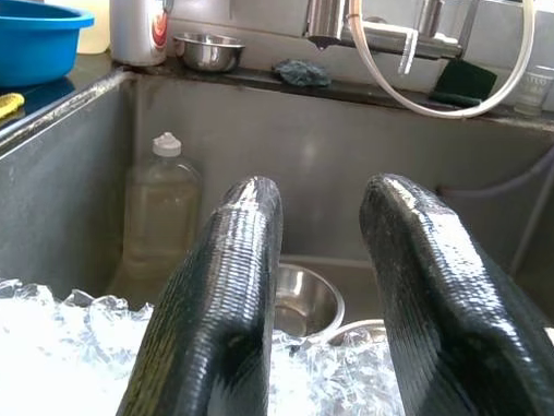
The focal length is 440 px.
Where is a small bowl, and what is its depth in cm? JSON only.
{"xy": [203, 52], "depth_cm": 49.1}
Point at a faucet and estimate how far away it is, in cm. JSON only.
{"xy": [326, 26], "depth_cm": 29.4}
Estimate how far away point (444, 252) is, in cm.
6.4
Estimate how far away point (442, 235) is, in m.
0.07
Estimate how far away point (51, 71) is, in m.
0.35
